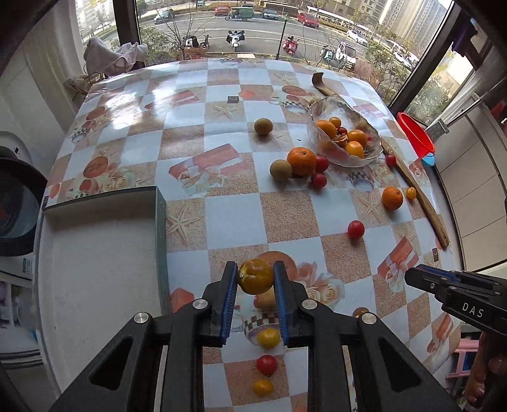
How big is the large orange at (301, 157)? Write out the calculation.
Real span ~ 3.7 cm
Edge pixels: (301, 147), (301, 176)
Span in the image = 176 - 147 = 29 px
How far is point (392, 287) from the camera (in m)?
0.213
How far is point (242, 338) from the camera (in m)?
0.175
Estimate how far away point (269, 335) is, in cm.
16.6
